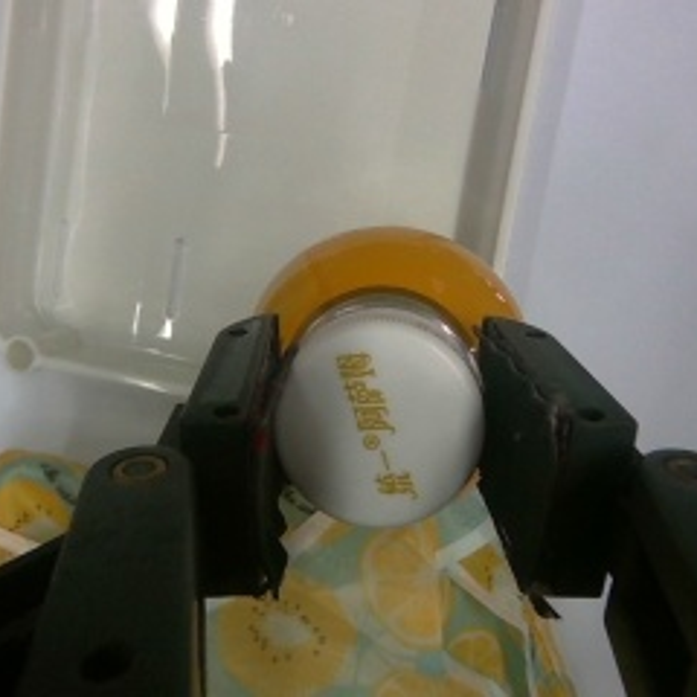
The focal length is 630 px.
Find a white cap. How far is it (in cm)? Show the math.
Location: (378, 413)
Opposite edges: (377, 306), (377, 524)
Size in pixels = 524 − 306 = 218 px
Physical size ≈ 3.3 cm
Distance from the camera = focal length × physical size / size in pixels = 630 × 3.3 / 218 = 9.5 cm
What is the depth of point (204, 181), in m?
0.277
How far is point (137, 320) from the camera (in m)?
0.288
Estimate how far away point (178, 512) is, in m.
0.067
